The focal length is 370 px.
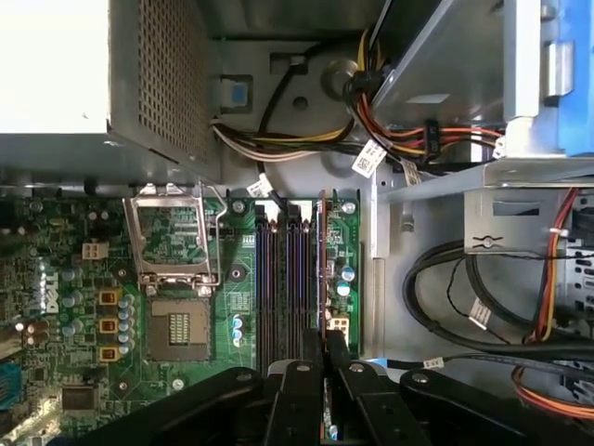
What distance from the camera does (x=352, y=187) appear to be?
25.1 cm

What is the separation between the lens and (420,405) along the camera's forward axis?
0.100 meters

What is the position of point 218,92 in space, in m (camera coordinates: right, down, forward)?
(-0.051, -0.087, 0.237)

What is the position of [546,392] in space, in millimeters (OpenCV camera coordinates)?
(175, 117, 256)

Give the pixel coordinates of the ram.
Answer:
[321,270]

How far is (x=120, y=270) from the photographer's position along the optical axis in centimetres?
23.9

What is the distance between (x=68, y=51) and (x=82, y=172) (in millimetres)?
100

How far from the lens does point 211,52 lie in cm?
21.9

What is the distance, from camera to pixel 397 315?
0.258 metres

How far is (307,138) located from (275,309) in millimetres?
113

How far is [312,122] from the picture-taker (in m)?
0.249

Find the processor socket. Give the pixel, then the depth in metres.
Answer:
[172, 278], 0.234 metres

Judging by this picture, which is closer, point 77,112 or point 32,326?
point 77,112

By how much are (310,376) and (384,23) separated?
16.3 cm

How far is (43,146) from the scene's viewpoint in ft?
0.373

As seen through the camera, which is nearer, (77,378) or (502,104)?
(502,104)

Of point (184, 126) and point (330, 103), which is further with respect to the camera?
point (330, 103)

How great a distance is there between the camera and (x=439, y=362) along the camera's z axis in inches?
9.30

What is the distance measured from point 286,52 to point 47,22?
17.5 cm
